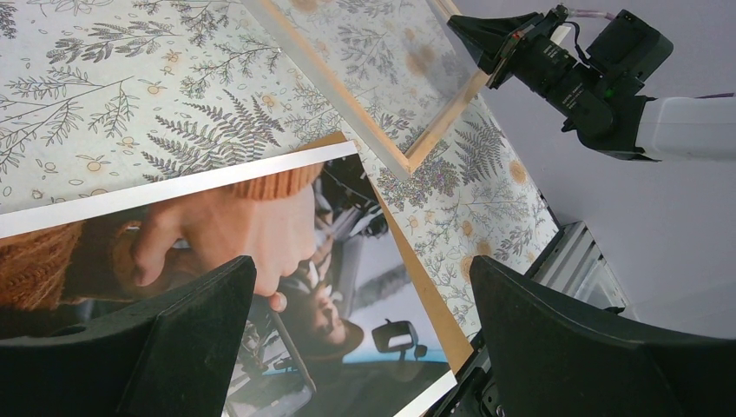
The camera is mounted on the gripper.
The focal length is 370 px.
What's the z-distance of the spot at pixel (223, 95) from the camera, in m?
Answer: about 0.37 metres
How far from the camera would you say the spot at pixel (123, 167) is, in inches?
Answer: about 12 inches
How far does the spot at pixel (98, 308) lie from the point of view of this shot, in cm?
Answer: about 27 centimetres
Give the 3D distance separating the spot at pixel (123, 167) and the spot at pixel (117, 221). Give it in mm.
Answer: about 47 millimetres
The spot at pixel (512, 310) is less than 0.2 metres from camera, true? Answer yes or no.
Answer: yes
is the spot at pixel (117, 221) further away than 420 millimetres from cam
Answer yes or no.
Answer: no
